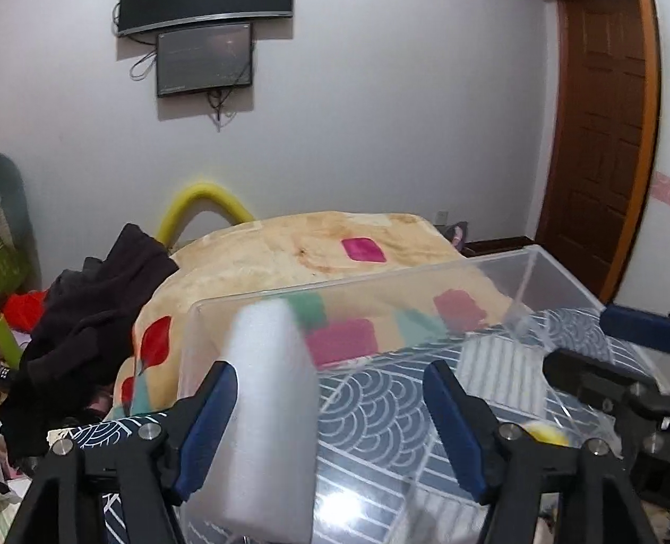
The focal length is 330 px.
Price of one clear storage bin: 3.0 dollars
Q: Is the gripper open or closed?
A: The gripper is open, with its jaws spread apart.
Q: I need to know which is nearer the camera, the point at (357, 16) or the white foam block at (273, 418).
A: The nearer one is the white foam block at (273, 418).
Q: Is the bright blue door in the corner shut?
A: The door is brown, not blue.
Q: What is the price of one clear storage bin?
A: 3.0 dollars
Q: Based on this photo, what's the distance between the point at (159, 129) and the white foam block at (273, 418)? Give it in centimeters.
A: The distance is about 139.6 centimetres.
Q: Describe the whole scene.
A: A gripper with dark jaws is held over a clear plastic bin that has a white, foam-like block in it. Behind the bin is a cream blanket with colourful patches, with a pile of dark cloth to the left. A screen hangs on the pale wall at the back, and there is a brown door on the right.
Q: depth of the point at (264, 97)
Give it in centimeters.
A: I'd say 122.0 centimetres.
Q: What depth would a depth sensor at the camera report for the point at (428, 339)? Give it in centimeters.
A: I'd estimate 24.1 centimetres.
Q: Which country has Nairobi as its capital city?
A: Nairobi is the capital of Kenya.
